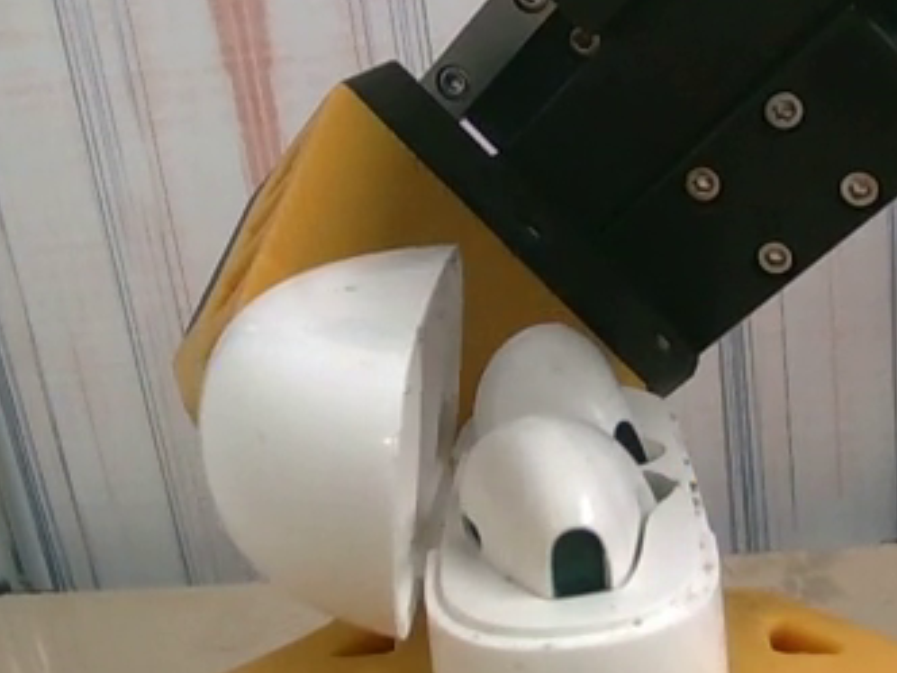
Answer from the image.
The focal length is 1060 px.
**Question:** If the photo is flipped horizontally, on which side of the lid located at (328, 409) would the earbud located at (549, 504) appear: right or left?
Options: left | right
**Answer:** left

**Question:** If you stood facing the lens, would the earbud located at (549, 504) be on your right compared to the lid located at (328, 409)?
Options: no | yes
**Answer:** no

